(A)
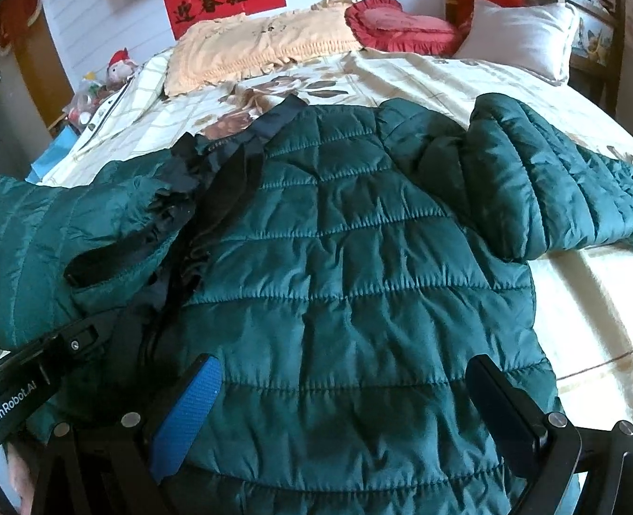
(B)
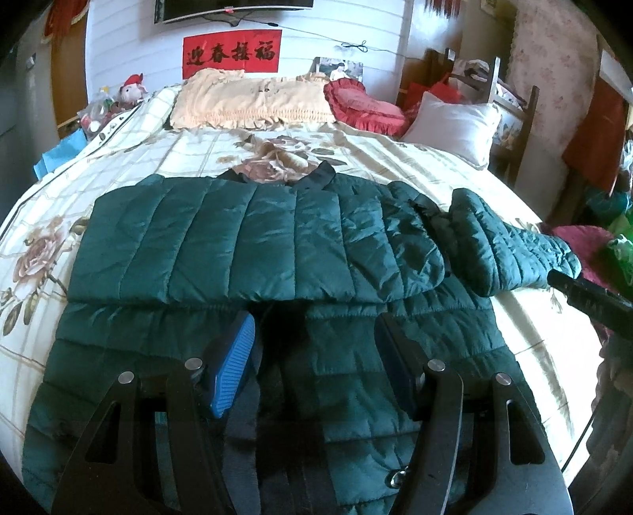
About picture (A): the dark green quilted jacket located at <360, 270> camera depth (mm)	159
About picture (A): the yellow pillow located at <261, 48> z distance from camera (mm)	723
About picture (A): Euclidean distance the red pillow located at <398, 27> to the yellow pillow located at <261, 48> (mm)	419
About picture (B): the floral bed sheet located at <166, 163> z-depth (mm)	397
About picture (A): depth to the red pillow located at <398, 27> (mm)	647
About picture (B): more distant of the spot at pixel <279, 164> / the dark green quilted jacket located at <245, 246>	spot at pixel <279, 164>
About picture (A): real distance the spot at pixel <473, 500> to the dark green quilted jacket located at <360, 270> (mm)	131
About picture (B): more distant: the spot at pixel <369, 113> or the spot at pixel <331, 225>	spot at pixel <369, 113>
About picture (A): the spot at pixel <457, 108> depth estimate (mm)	309
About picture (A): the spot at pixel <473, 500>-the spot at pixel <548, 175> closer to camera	spot at pixel <473, 500>
